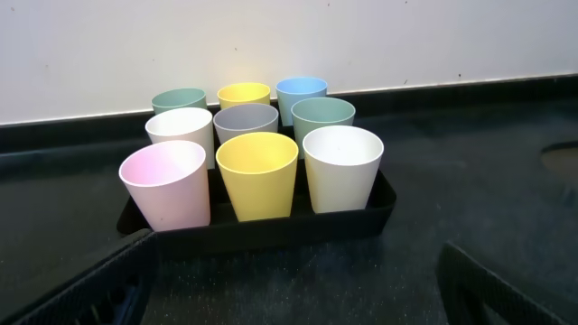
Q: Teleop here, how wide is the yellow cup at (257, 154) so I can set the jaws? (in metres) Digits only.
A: 0.064
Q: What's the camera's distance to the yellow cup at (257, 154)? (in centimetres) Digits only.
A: 30.1
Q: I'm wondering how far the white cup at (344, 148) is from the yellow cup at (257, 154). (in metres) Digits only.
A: 0.089
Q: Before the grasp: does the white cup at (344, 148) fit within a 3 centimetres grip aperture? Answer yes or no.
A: No
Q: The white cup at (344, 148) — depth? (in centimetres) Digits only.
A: 30.2
